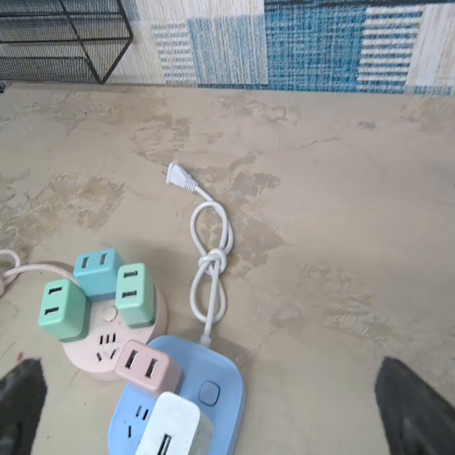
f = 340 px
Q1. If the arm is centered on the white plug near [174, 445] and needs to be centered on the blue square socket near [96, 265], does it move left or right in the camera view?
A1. left

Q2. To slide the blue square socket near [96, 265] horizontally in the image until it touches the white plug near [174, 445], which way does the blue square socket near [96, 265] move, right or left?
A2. right

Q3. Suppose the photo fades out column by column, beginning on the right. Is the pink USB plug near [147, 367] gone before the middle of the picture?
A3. no

